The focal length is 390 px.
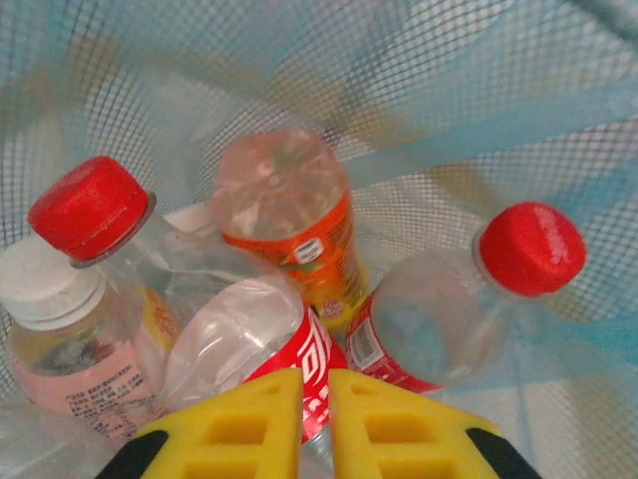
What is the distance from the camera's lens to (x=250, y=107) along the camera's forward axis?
176mm

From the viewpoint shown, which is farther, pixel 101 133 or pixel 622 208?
pixel 101 133

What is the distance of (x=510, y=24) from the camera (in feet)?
0.344

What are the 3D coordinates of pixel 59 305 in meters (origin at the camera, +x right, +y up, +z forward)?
(-0.083, -0.021, 0.127)

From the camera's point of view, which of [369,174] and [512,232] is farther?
[369,174]

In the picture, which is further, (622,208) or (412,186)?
(412,186)

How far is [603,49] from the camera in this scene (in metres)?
0.095

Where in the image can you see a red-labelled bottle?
(269, 344)

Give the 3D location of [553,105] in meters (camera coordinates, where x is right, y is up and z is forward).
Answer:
(0.068, 0.038, 0.109)

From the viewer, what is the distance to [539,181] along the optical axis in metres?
0.127

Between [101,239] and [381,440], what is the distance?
9.2cm

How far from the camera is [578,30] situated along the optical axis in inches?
3.79

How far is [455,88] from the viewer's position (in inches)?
5.00

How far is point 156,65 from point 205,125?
0.128 ft

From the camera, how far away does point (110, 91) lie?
153 millimetres

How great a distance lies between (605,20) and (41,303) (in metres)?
0.175

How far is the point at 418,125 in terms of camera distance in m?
0.147

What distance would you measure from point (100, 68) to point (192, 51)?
3.4 cm
